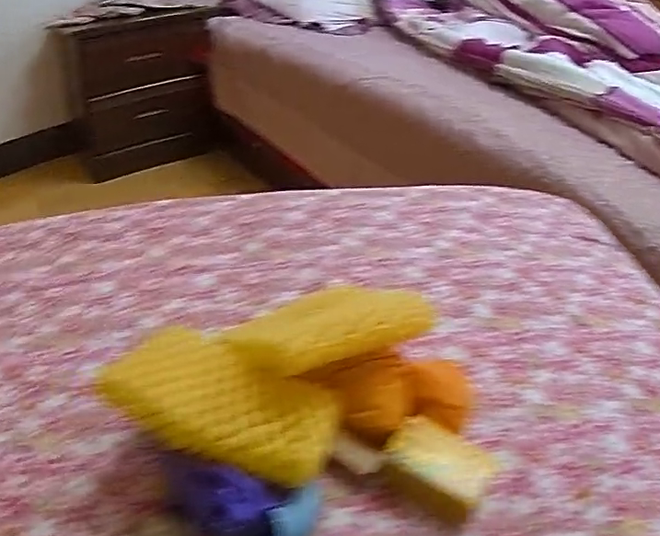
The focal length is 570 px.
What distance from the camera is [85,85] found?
60.39 inches

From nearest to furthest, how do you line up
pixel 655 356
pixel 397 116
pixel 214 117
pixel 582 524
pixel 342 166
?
pixel 582 524 < pixel 655 356 < pixel 397 116 < pixel 342 166 < pixel 214 117

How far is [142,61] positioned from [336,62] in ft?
2.26

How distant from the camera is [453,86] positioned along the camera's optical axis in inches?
45.39

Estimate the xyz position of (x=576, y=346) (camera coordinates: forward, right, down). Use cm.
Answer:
(29.3, 13.7, 3.9)

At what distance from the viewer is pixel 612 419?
0.811ft

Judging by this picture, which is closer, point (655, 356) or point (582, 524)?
point (582, 524)

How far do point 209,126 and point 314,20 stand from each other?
48.4 centimetres

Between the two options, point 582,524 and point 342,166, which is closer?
point 582,524

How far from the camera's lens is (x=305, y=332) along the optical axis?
21.3 centimetres

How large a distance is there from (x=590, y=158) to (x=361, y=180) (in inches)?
19.80

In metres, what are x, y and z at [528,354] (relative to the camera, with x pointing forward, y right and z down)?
(0.285, 0.105, 0.043)

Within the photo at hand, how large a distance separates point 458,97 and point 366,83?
196 mm

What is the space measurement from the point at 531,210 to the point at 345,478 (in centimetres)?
29.6

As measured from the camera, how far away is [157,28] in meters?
1.58

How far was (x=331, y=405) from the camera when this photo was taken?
214mm

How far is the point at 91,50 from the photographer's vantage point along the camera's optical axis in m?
1.49

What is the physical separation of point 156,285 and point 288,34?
1373 millimetres

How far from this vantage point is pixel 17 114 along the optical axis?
5.672 ft

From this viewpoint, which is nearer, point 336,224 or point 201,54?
point 336,224

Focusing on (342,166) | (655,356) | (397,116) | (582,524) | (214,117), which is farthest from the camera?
(214,117)

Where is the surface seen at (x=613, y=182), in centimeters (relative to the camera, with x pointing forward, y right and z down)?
(81.3, 43.8, -15.6)

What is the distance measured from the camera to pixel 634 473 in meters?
0.22
